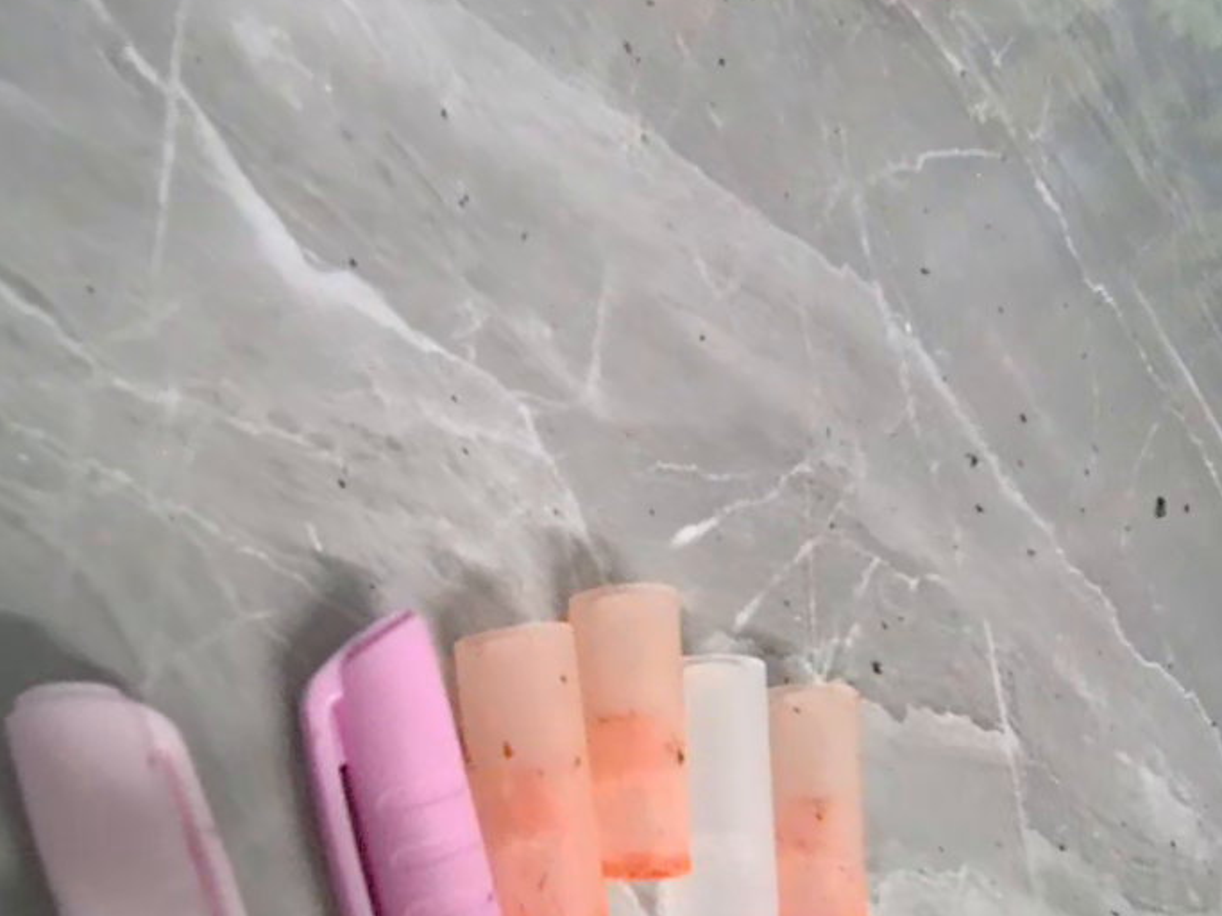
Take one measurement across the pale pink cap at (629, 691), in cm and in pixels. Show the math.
Real size: about 3.6 cm
Opposite edges: (624, 584), (638, 878)
Size in pixels = sqrt((638 - 624)^2 + (878 - 584)^2) = 294 px
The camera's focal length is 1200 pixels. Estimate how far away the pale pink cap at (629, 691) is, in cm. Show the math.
Distance = focal length * real size / size in pixels = 1200 * 3.6 / 294 = 14.7 cm
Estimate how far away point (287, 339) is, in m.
0.15
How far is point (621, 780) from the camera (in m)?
0.15
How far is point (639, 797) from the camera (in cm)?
15.2
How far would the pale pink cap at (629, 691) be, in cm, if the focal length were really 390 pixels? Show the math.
Distance = focal length * real size / size in pixels = 390 * 3.6 / 294 = 4.8 cm
